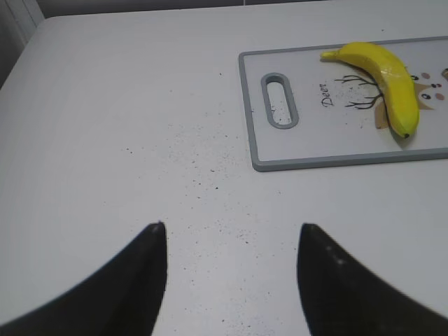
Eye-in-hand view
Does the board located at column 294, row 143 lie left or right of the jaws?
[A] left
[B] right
[B]
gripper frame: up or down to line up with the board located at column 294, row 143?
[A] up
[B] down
[B]
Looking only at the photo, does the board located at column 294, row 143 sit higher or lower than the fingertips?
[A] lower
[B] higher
[B]
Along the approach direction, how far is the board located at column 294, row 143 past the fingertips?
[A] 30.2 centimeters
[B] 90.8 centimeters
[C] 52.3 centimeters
[A]
